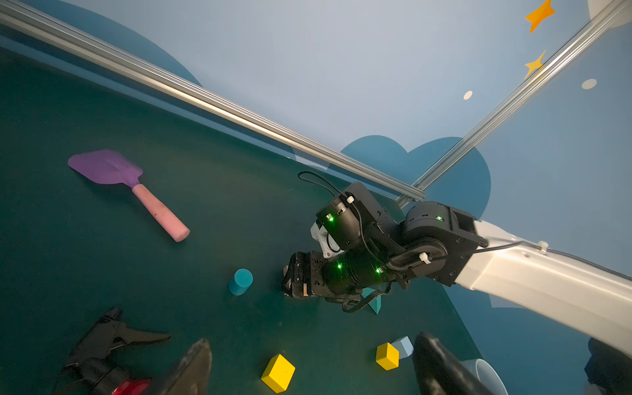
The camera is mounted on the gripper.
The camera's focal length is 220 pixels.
The off-center distance of the purple spatula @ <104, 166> from the gripper centerline is 30 centimetres left.
The off-center distance of the yellow cube @ <279, 371> from the gripper centerline is 4 centimetres left.
The off-center distance of the pink handle from the gripper centerline is 22 centimetres left.
